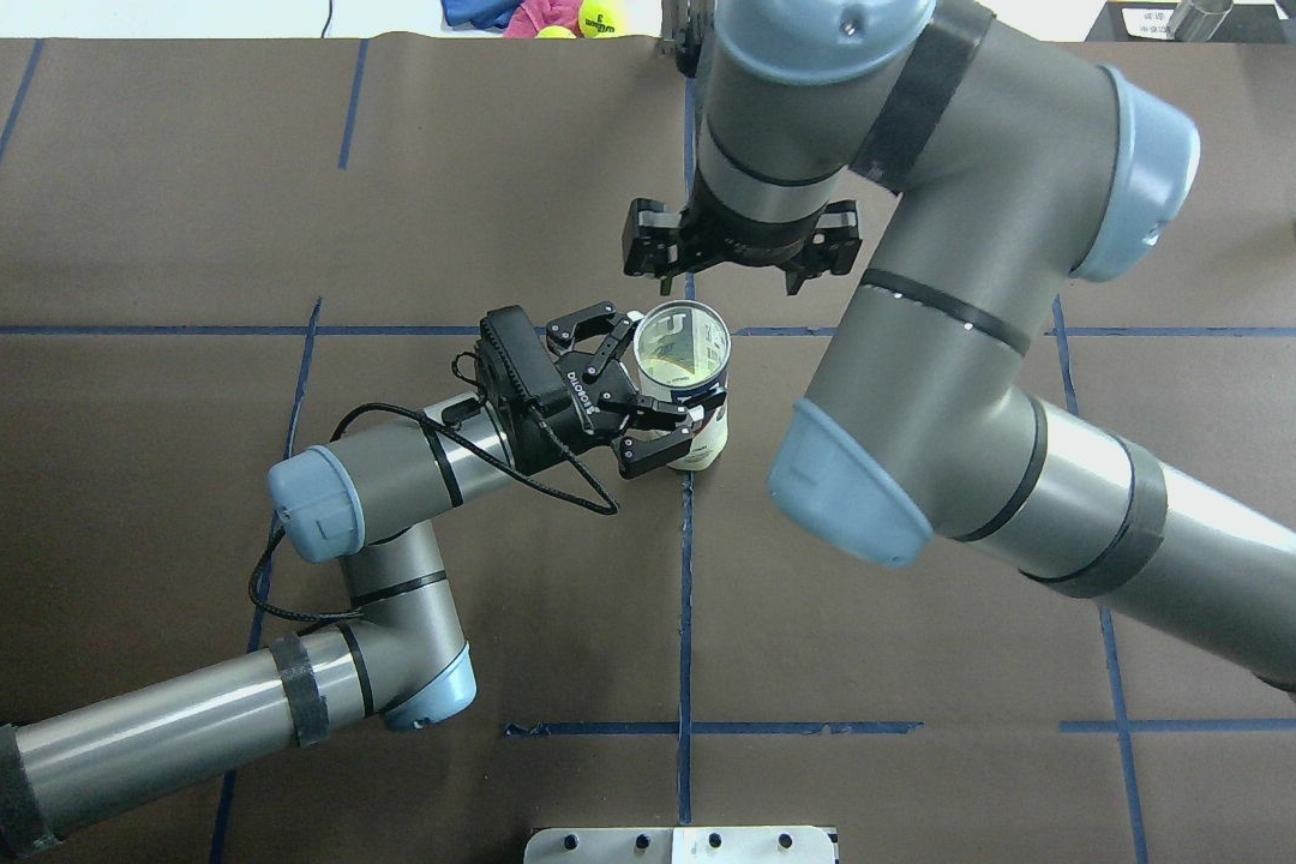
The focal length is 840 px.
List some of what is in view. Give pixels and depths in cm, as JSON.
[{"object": "blue cloth", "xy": [484, 15], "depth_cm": 117.3}, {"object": "small metal cup", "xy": [1191, 19], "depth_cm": 107.6}, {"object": "yellow spare tennis ball", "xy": [597, 18], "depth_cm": 112.4}]
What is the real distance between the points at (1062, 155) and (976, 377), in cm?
8.9
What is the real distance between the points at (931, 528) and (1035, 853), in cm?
52.9
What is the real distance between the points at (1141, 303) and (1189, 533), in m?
0.630
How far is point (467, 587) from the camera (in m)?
0.799
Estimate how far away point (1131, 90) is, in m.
0.327
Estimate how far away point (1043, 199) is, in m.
0.322
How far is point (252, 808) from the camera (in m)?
0.731
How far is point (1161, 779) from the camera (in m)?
0.743
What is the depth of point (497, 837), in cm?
72.4
